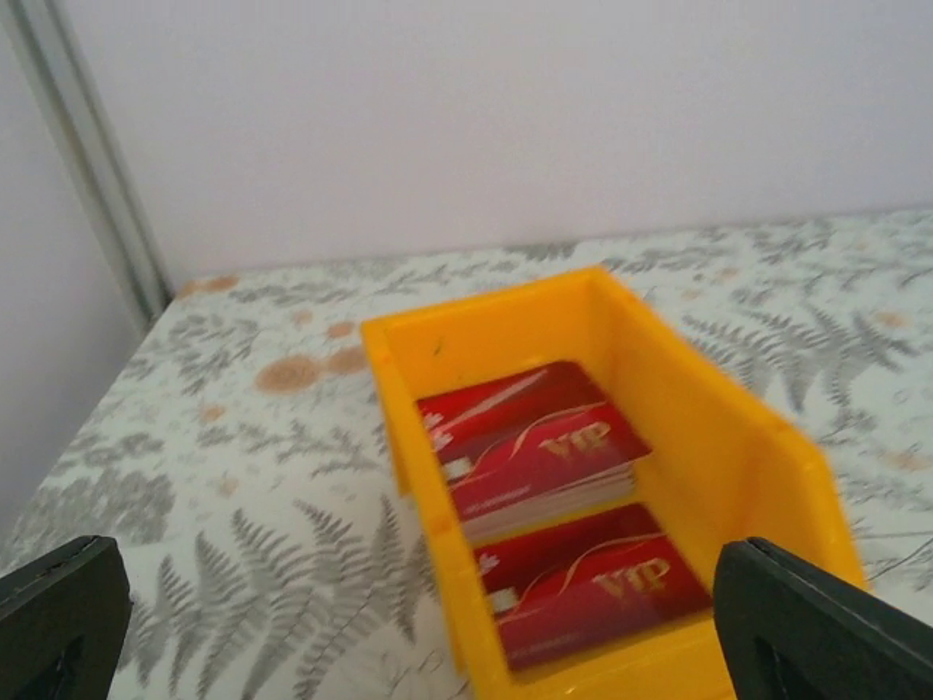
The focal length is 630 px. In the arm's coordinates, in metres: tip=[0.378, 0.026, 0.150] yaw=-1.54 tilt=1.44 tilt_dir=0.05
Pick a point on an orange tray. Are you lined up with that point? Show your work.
Orange tray: pixel (735, 477)
Spot straight below the gripper: below the image
Error right in the image ≈ 0.100 m
Error up in the image ≈ 0.101 m
Image right, in the arm's axes = (cos(yaw), sin(yaw)) = (cos(-1.54), sin(-1.54)) = (0.031, -1.000)
Image up, in the arm's axes = (-sin(yaw), cos(yaw)) = (1.000, 0.031)
Move = error right * image right + error up * image up = 0.100 * (0.031, -1.000) + 0.101 * (1.000, 0.031) = (0.104, -0.097) m
Target = tip + move = (0.378, 0.026) + (0.104, -0.097) = (0.482, -0.071) m
Distance to move = sqrt(0.104^2 + (-0.097)^2) = 0.142 m
Lined up (within 0.02 m)? 0.142 >= 0.02, so no
